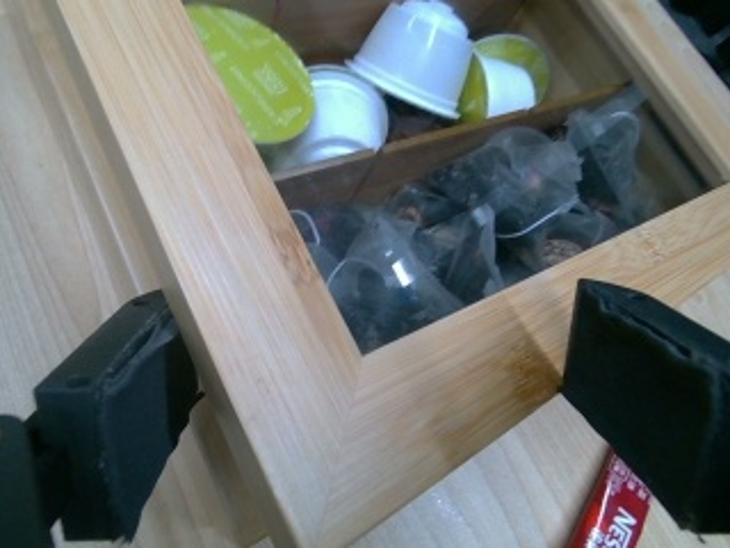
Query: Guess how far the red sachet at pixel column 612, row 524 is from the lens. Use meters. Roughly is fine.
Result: 0.21m
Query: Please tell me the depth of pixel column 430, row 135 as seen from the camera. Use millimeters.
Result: 164mm
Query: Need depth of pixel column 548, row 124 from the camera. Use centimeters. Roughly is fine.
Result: 19cm
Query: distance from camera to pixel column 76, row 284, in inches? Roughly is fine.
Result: 7in
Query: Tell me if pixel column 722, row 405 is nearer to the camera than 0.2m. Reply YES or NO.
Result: YES
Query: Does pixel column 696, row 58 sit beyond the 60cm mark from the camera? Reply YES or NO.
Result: NO
